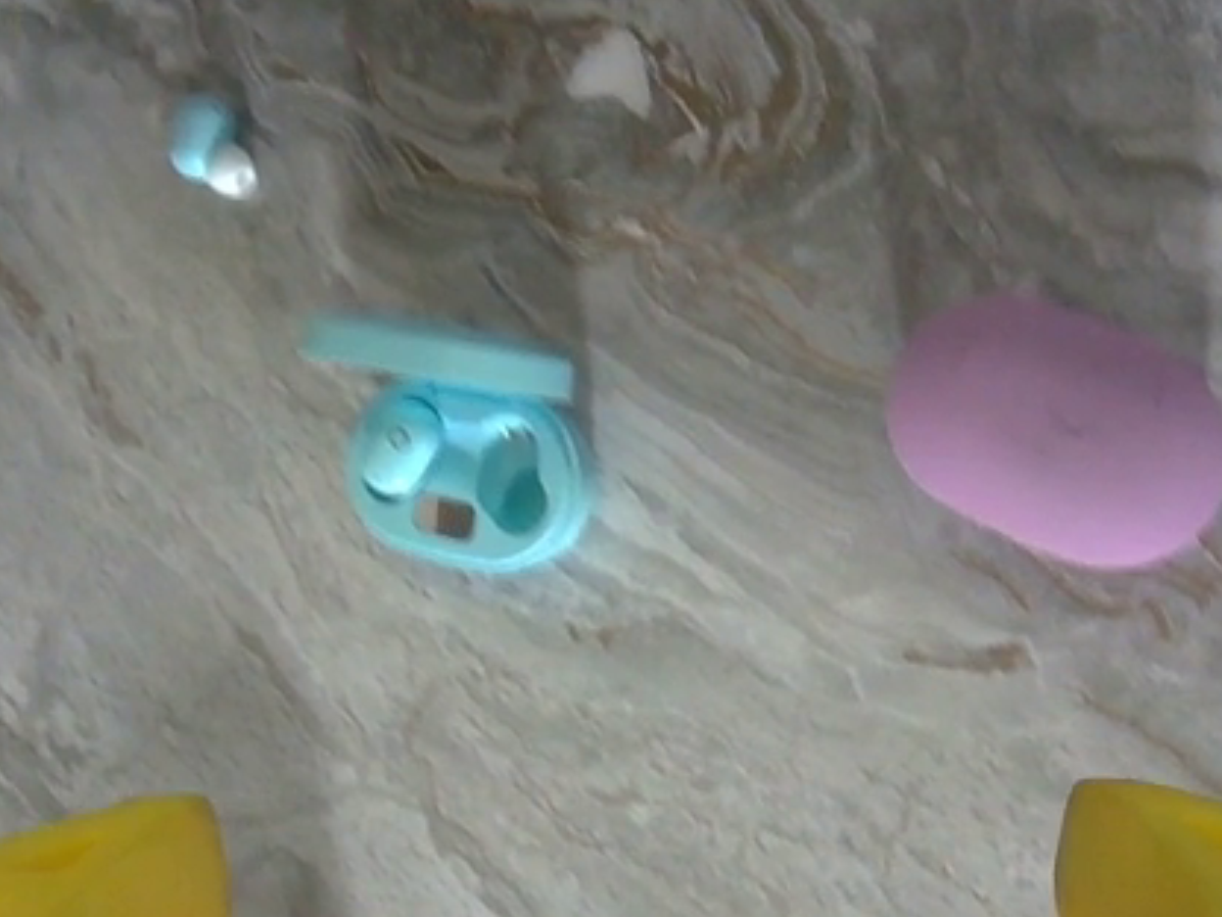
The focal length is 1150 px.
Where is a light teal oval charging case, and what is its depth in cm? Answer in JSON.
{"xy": [465, 465], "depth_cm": 25.1}
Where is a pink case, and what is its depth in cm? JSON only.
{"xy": [1053, 424], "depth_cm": 19.6}
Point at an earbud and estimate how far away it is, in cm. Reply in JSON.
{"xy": [395, 465], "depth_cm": 25.0}
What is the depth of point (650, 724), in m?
0.250
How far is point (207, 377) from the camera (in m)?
0.304
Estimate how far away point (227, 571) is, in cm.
29.7
